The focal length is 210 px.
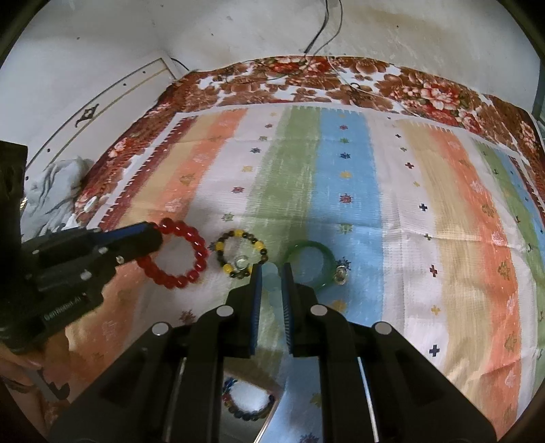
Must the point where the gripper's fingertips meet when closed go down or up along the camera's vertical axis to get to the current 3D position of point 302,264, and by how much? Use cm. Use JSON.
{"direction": "down", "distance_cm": 2.4}

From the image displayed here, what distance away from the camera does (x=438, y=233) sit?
0.261m

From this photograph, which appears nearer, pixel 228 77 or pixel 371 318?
pixel 371 318

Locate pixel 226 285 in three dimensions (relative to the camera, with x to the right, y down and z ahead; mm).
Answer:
(-64, 89, 272)

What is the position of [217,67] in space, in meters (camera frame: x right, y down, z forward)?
(-0.297, -0.827, 0.883)

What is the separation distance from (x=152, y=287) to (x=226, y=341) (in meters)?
0.277

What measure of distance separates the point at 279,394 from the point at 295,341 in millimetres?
187

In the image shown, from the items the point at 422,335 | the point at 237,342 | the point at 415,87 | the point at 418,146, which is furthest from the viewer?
the point at 415,87

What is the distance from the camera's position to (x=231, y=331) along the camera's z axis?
71 mm

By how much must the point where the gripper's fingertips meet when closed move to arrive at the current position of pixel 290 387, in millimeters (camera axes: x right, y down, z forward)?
(19, 152, 51)

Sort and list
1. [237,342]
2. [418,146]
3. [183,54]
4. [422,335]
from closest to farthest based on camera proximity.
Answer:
[237,342], [422,335], [418,146], [183,54]

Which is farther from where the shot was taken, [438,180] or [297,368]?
[438,180]

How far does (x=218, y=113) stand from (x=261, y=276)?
0.641m

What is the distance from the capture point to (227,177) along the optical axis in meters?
0.403

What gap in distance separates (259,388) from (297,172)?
1.157 feet

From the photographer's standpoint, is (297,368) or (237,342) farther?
(297,368)

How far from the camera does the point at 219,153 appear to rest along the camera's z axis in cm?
45.8

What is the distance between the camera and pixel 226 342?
66 mm

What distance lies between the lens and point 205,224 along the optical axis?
1.121ft

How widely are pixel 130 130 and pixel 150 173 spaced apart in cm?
44.5

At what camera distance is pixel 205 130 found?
0.548 meters

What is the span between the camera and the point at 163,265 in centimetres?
29.9

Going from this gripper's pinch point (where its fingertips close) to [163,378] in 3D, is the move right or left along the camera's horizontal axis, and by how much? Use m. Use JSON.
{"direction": "left", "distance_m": 0.036}

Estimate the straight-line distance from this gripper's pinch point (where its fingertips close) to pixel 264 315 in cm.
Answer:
13.8

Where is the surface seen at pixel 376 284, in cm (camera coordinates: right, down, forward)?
(13.5, 8.4, 24.0)

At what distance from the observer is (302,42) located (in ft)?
2.247

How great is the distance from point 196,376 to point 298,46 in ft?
3.552
